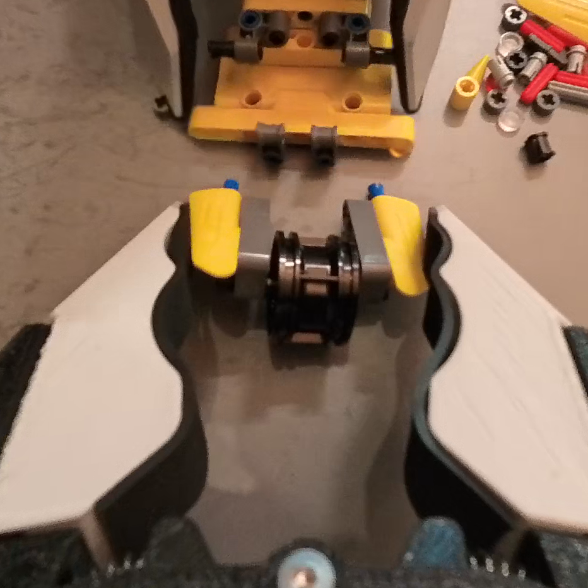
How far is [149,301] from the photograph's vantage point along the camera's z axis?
0.10 meters

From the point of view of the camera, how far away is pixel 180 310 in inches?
4.20

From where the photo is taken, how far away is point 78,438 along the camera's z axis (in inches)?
2.91

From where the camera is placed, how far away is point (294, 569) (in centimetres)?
6.1

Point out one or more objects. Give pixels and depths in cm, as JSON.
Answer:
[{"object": "wheel sub-assembly", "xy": [305, 279], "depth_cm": 12.9}]

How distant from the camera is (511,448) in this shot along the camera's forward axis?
7.0 cm

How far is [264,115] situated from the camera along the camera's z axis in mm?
156

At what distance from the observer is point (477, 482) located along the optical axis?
0.07 meters

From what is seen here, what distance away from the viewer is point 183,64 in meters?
0.15
